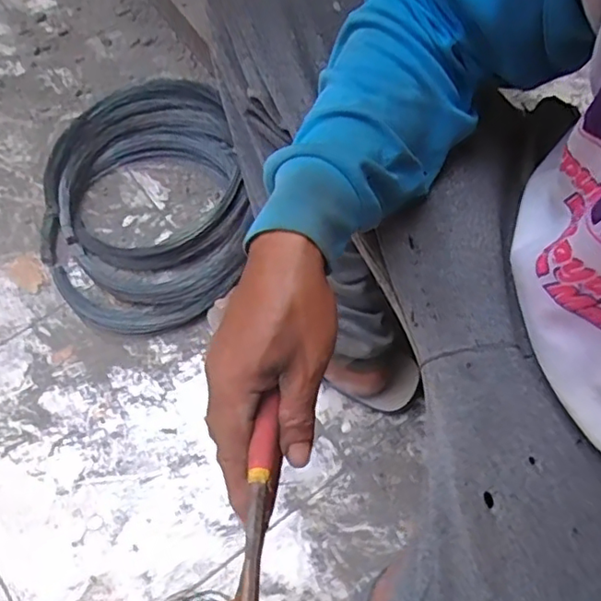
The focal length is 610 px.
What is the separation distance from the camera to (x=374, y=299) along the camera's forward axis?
0.651 meters

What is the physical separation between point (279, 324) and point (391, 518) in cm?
45.7

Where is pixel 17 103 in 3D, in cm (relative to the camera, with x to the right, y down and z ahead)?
(-42.1, -29.3, 90.3)

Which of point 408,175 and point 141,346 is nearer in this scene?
point 408,175

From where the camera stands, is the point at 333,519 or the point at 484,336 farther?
the point at 333,519

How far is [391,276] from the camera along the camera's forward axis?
44.3 cm

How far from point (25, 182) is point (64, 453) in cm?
38.8

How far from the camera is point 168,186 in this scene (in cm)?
87.2

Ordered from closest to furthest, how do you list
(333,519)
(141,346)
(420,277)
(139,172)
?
(420,277)
(333,519)
(141,346)
(139,172)

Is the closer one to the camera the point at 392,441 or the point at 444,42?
the point at 444,42

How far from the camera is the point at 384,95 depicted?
0.377 meters

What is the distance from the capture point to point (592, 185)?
14.02 inches

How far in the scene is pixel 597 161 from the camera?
1.112ft

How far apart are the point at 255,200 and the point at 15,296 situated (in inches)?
15.75

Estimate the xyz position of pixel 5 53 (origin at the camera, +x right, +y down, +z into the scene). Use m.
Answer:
(-0.455, -0.383, 0.939)

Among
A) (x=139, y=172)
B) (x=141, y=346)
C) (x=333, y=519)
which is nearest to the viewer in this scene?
(x=333, y=519)

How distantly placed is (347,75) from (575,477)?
292 mm

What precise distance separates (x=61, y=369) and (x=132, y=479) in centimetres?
17.0

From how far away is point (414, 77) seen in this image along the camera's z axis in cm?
38.7

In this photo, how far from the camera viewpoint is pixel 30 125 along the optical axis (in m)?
0.899

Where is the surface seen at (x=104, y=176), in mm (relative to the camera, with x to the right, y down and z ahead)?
(-276, -175, 856)

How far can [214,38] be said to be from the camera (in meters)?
0.487

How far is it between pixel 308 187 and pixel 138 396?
0.486 m
